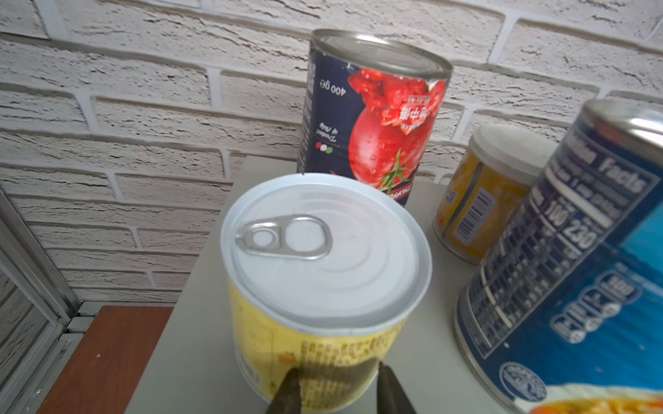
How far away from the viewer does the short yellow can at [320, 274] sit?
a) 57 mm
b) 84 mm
b
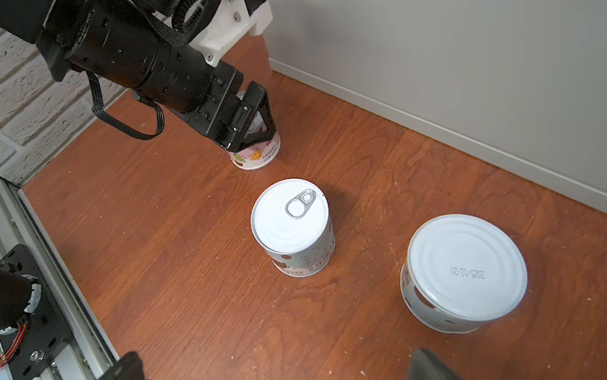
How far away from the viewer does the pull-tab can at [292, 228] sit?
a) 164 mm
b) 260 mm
b
